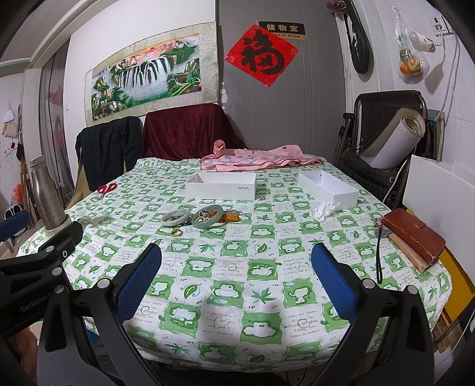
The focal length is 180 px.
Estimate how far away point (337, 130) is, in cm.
95.1
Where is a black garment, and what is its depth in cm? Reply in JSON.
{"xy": [109, 144], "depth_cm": 95.1}
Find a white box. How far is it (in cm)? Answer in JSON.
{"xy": [319, 186], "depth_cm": 41.9}
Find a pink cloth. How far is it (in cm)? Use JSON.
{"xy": [254, 160], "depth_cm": 75.2}
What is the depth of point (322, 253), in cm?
9.3
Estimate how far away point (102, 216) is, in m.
0.39
